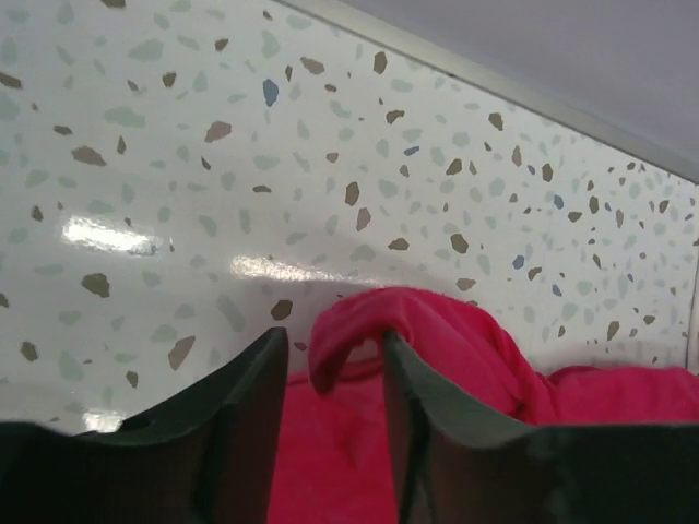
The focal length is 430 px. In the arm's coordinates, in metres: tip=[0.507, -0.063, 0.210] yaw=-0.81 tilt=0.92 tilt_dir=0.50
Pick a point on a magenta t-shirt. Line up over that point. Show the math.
Magenta t-shirt: at (470, 354)
Going straight down, the gripper lands at: (261, 305)
Offset right in the image: about 0.159 m
Offset up in the image: about -0.039 m
Image right, in the arm's axes = (cos(yaw), sin(yaw)) = (cos(-0.81), sin(-0.81)) = (0.689, -0.724)
Image up, in the arm's axes = (-sin(yaw), cos(yaw)) = (0.724, 0.689)
Move = offset right * image right + offset up * image up = 0.159 * (0.689, -0.724) + (-0.039) * (0.724, 0.689) = (0.081, -0.142) m
New position = tip + move = (0.507, -0.063) + (0.081, -0.142) = (0.588, -0.205) m
Length of the move = sqrt(0.081^2 + (-0.142)^2) = 0.163 m
Lined up before moving (within 0.02 m)? 0.163 >= 0.02, so no
